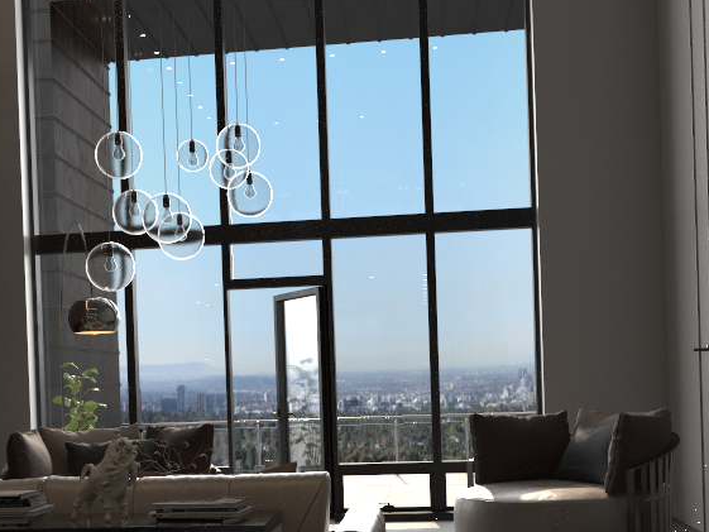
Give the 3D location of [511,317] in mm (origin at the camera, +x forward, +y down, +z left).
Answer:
(9284, 438, -1287)

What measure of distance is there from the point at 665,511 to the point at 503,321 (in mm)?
2685

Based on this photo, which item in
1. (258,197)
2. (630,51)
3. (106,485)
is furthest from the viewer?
(630,51)

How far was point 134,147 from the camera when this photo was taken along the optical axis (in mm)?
5645

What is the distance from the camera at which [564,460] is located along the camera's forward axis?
7.62 m

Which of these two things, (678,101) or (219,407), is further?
(219,407)

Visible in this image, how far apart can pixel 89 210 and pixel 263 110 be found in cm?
173

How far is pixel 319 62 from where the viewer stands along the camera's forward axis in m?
9.51

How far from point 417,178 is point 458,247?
663mm

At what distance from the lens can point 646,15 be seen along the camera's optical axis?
9.21 m

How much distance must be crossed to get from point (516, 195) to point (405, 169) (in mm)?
938

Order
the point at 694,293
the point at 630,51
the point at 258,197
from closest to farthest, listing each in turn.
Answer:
the point at 258,197 < the point at 694,293 < the point at 630,51

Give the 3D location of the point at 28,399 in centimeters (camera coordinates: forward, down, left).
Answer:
(919, 113, 277)

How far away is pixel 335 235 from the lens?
30.6 feet

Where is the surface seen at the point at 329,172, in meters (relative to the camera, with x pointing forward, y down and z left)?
(9.47, -0.77, 0.22)

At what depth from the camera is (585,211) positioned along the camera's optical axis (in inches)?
357

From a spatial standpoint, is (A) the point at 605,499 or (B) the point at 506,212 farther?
(B) the point at 506,212

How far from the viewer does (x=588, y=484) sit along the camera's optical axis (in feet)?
23.8

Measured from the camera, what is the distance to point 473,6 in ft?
31.4

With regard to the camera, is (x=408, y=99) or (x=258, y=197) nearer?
(x=258, y=197)

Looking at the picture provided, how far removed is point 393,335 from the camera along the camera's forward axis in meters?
9.33

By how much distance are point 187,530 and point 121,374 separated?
6473 mm

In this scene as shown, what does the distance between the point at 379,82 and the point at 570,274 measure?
2263mm
